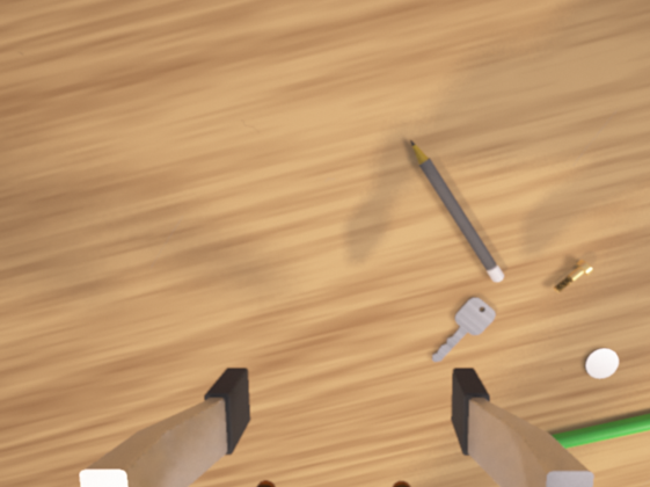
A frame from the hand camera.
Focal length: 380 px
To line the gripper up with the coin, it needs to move 16 centimeters right.
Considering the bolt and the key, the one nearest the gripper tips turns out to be the key.
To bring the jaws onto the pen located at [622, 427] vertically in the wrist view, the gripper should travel 7 centimeters down.
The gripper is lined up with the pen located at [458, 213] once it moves 6 centimeters right and 7 centimeters up.
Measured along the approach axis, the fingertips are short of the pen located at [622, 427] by 8 centimeters.
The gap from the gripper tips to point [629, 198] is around 20 centimeters.
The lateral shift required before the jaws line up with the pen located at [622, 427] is 18 centimeters right.
